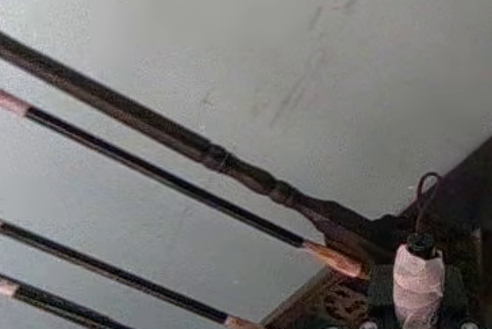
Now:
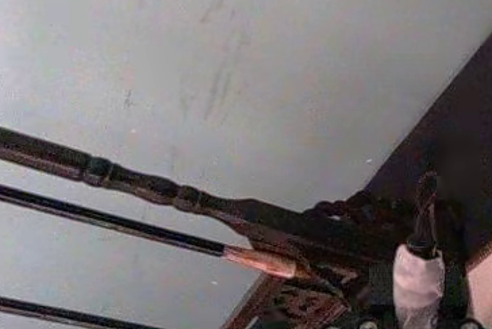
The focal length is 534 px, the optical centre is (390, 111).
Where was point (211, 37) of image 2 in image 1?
[296, 53]
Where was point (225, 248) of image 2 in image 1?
[304, 241]
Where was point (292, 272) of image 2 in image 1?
[357, 273]
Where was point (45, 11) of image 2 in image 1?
[157, 10]
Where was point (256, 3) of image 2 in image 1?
[343, 30]
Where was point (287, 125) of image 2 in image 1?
[343, 142]
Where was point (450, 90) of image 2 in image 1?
out of view
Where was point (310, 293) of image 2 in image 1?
[360, 295]
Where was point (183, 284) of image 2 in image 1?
[207, 279]
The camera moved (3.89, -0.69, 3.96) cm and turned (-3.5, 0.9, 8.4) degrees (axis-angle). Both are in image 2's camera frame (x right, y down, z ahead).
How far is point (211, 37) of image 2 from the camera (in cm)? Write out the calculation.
In image 1: (296, 53)
Lens distortion: small
With the camera's turn undone = (296, 53) rotated by (3.5, -0.9, -8.4) degrees = (277, 35)
Shift in x = 277 − 211 = 66 px
Pixels from centre = 277 − 390 = -113 px
Depth = (focal length × move right − pixels from centre × move ahead) ÷ shift = (534 × 3.89 − (-113) × 3.96) ÷ 66 = (2077.26 − (-447.48)) ÷ 66 = 2524.74 ÷ 66 = 38.3 cm
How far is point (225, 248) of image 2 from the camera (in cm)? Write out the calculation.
In image 1: (304, 241)
Lens distortion: small
With the camera's turn undone = (304, 241) rotated by (3.5, -0.9, -8.4) degrees = (314, 219)
Shift in x = 314 − 225 = 89 px
Pixels from centre = 314 − 390 = -76 px
Depth = (focal length × move right − pixels from centre × move ahead) ÷ shift = (534 × 3.89 − (-76) × 3.96) ÷ 89 = (2077.26 − (-300.96)) ÷ 89 = 2378.22 ÷ 89 = 26.7 cm
